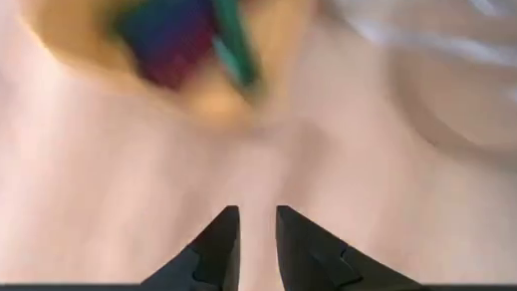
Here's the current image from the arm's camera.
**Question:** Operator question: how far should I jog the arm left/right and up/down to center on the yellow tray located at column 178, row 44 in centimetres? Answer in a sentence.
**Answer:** The offset is 4.6 centimetres left and 5.9 centimetres up.

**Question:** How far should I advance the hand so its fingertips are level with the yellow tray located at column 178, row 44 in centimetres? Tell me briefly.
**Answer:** Approximately 13.8 centimetres.

